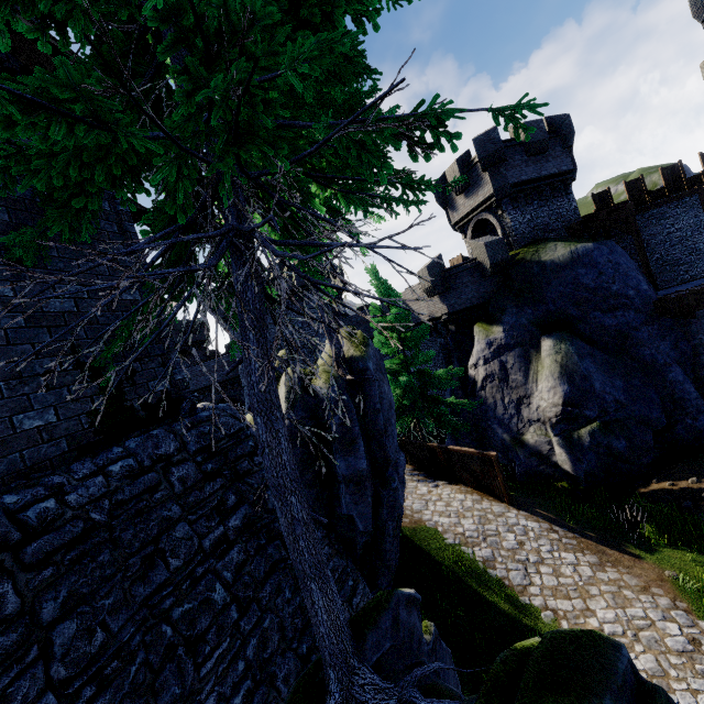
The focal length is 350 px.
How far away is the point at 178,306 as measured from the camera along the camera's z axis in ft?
10.5

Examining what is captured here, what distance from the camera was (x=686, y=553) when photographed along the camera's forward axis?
32.1 feet

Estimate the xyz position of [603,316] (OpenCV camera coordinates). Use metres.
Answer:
(11.92, -1.69, 16.69)

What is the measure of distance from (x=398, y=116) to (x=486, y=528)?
1266 centimetres

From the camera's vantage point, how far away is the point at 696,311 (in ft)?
52.7

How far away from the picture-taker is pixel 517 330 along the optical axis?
1798cm

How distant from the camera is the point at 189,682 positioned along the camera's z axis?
3.87 metres

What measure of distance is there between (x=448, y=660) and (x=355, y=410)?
13.6ft

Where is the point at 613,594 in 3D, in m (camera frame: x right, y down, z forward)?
(6.58, 6.10, 8.86)

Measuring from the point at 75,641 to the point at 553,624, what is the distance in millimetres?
10103

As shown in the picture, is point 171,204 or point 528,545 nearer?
point 171,204

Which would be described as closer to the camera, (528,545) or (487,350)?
(528,545)

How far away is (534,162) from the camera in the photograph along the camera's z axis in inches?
808

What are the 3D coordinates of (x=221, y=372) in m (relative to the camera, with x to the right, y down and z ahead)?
(-14.52, 2.27, 39.22)

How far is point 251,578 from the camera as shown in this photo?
5.13 m

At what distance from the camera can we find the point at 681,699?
675 cm

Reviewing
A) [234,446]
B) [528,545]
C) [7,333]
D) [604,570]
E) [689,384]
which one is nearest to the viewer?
[7,333]

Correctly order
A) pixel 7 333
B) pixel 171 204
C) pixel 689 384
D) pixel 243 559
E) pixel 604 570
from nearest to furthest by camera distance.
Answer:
pixel 171 204 → pixel 7 333 → pixel 243 559 → pixel 604 570 → pixel 689 384

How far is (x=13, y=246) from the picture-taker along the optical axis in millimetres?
4246

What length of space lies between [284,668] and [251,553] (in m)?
1.51

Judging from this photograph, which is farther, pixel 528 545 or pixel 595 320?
pixel 595 320

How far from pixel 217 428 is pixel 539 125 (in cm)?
2393

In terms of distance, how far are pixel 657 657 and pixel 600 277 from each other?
1517 centimetres
